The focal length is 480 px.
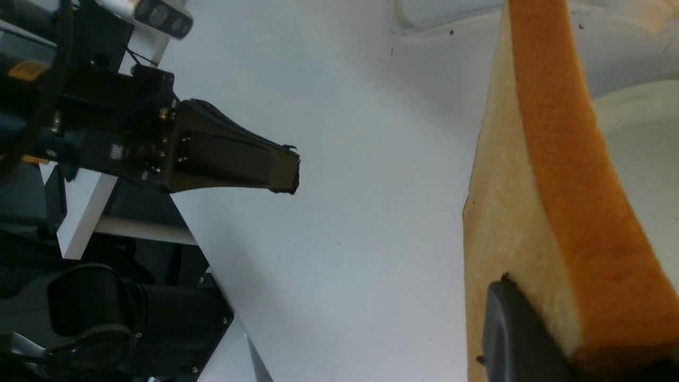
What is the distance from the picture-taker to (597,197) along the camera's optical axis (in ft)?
0.250

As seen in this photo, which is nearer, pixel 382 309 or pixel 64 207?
pixel 382 309

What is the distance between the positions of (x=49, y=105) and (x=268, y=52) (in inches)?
14.01

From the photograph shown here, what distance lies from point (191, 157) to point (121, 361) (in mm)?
292

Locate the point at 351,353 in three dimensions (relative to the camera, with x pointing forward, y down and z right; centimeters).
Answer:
(40.6, 13.0, 0.2)

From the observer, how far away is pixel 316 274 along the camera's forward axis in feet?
1.498

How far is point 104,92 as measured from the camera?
279 millimetres

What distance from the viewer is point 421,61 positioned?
42.0 centimetres

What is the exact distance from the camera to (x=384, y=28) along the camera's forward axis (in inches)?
18.17

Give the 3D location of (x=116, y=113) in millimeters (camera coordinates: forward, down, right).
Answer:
(273, -49, -131)

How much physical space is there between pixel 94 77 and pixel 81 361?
0.286m

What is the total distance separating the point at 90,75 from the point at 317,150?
0.242 metres

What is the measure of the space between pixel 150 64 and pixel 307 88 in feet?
1.531

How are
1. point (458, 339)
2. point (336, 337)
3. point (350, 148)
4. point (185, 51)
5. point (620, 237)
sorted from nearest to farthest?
point (620, 237)
point (458, 339)
point (336, 337)
point (350, 148)
point (185, 51)

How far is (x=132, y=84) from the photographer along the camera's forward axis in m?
0.280

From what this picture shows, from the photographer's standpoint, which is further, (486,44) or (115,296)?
(115,296)

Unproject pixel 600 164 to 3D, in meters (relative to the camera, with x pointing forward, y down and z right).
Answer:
(0.079, -0.006, 0.041)

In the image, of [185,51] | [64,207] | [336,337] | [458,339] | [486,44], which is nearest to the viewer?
[458,339]

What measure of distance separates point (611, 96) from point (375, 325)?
0.784 ft

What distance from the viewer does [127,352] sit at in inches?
18.49

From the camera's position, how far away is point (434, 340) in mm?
355

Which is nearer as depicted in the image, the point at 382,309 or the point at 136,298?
the point at 382,309

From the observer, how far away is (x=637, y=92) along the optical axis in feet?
0.956
